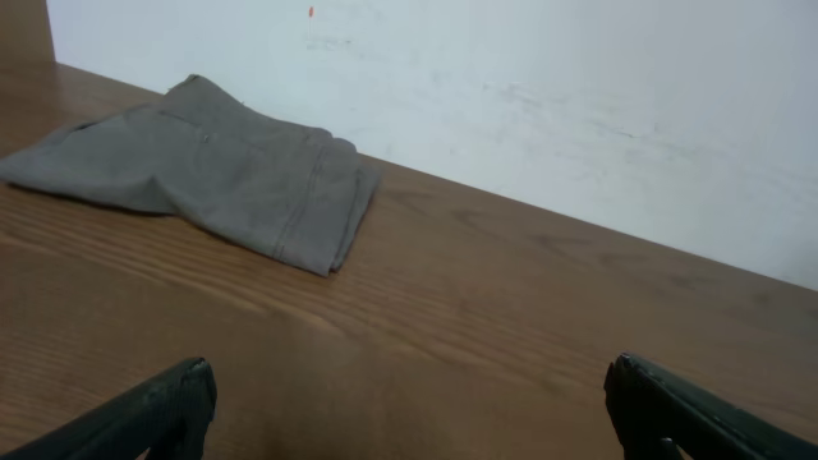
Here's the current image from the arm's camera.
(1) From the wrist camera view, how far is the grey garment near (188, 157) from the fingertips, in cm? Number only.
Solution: 38.8
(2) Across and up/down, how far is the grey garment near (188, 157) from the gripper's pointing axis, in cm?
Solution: 21.7 to the left, then 4.0 down
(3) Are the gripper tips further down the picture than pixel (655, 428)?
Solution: no
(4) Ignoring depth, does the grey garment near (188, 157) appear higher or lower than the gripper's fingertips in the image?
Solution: higher
